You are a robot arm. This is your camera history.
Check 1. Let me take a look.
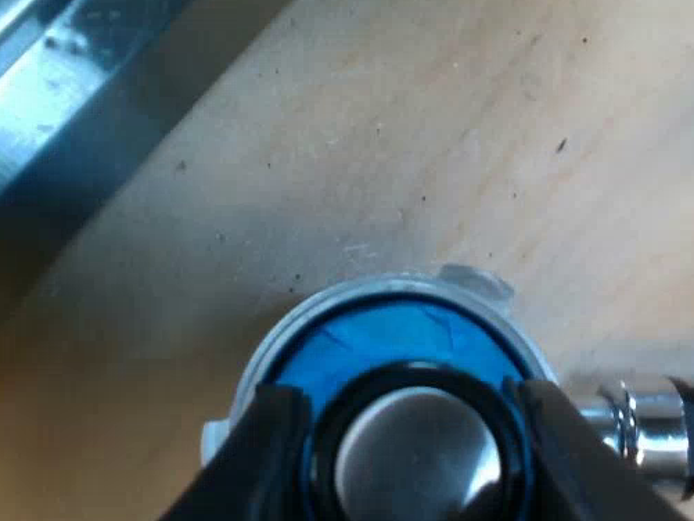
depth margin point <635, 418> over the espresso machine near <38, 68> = 2.8 centimeters
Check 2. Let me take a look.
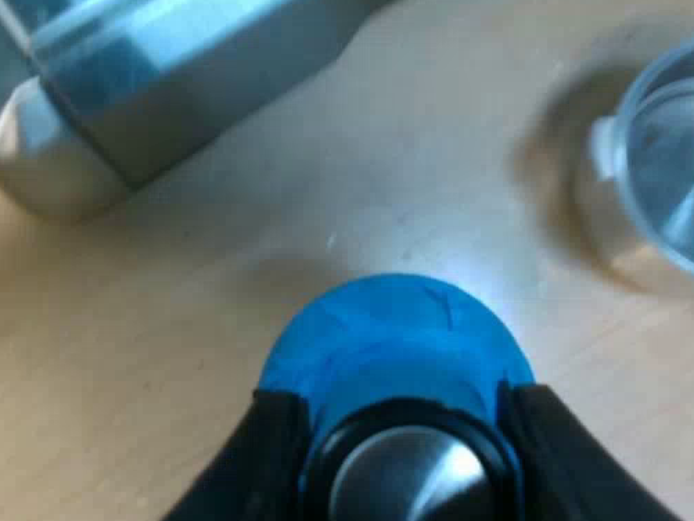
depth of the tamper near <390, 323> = 13.7 centimeters
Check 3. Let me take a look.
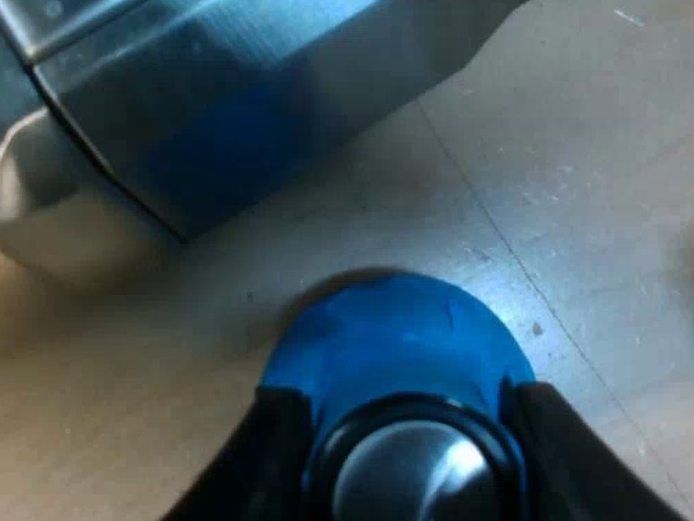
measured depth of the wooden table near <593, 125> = 16.2 centimeters
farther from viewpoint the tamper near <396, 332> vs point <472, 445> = the tamper near <396, 332>
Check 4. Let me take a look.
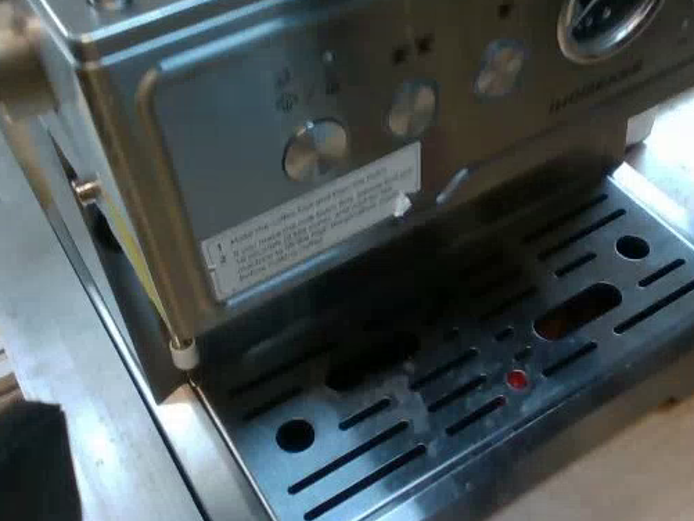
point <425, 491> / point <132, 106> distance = 25.8 centimeters
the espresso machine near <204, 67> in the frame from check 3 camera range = 10.4 centimeters
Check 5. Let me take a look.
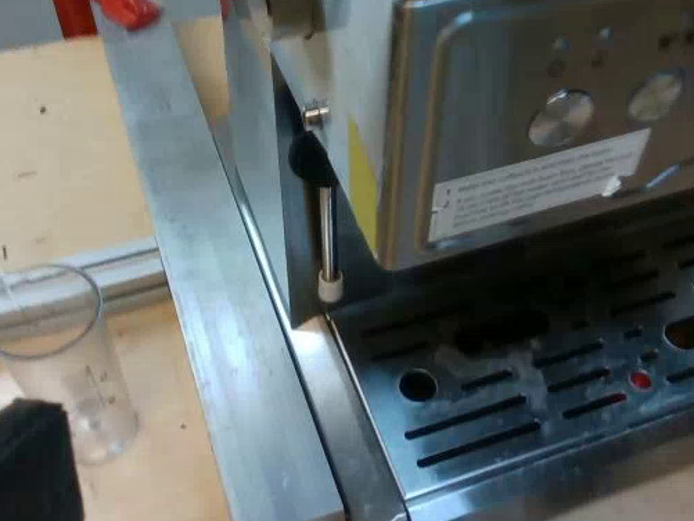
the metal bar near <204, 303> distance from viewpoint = 46.3 centimeters
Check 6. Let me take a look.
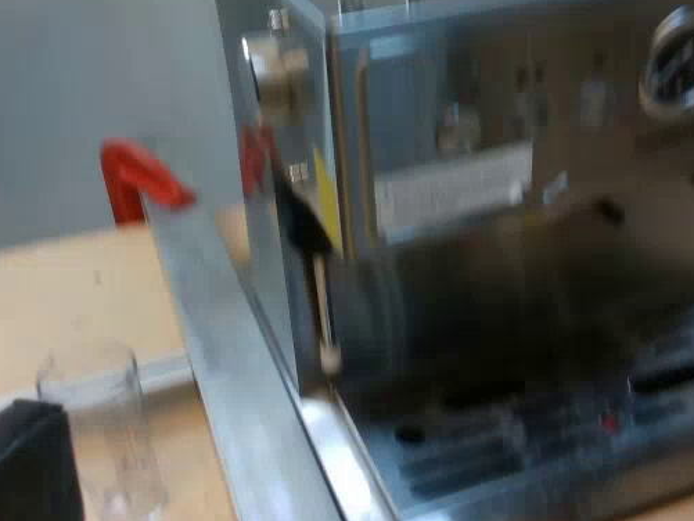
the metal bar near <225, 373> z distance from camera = 54.8 centimeters
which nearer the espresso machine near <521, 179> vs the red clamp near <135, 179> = the espresso machine
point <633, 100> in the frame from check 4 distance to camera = 27.8 centimeters
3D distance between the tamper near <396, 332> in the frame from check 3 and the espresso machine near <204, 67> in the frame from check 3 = 5.0 centimeters
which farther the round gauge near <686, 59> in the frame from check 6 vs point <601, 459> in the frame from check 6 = point <601, 459> in the frame from check 6
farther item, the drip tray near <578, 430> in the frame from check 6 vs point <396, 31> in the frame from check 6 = the drip tray near <578, 430> in the frame from check 6
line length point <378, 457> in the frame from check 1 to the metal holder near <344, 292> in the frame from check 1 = 3.9 centimeters
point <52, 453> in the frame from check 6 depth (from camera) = 10.9 centimeters
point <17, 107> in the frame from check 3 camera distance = 10.0 centimeters
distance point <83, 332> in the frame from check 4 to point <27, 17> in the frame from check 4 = 27.2 centimeters
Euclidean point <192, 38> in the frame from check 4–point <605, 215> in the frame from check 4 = 35.5 centimeters
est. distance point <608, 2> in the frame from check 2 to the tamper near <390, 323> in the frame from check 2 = 13.5 centimeters
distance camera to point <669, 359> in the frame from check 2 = 22.1 centimeters
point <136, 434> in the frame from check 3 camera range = 15.6 centimeters
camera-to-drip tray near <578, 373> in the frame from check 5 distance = 43.0 centimeters
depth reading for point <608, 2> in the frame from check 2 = 22.6 centimeters
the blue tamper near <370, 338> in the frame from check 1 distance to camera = 13.5 centimeters
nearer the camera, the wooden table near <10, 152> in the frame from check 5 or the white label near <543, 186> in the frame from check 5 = the white label
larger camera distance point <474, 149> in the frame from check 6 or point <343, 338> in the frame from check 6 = point <343, 338> in the frame from check 6
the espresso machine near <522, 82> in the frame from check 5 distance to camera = 21.5 centimeters
